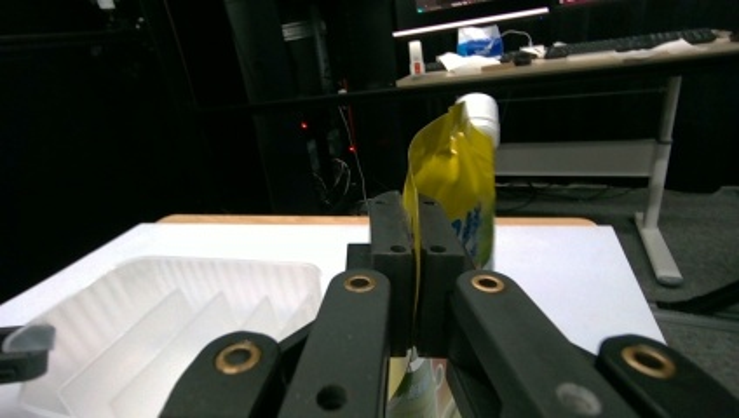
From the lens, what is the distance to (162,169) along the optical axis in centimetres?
146.9

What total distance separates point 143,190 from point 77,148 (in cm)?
26.0

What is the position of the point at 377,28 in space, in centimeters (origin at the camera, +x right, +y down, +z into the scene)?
(3.5, -73.9, 155.0)

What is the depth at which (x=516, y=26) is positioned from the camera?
4.692 ft

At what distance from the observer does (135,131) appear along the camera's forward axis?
1355 millimetres

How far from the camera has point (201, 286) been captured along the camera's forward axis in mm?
392

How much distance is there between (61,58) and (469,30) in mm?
1312

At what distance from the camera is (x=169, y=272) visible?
0.399 meters

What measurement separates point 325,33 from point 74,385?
194.7 cm

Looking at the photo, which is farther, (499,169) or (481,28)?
(499,169)

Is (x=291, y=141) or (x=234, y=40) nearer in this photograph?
(x=234, y=40)

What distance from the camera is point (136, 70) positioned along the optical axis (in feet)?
4.402

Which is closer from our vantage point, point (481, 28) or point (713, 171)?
point (481, 28)

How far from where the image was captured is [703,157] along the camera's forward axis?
1.695m

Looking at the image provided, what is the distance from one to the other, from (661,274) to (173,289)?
1509 millimetres

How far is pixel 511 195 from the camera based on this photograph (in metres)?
2.018

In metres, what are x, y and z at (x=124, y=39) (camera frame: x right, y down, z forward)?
(-0.796, -0.553, 1.225)

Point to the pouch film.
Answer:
(454,185)
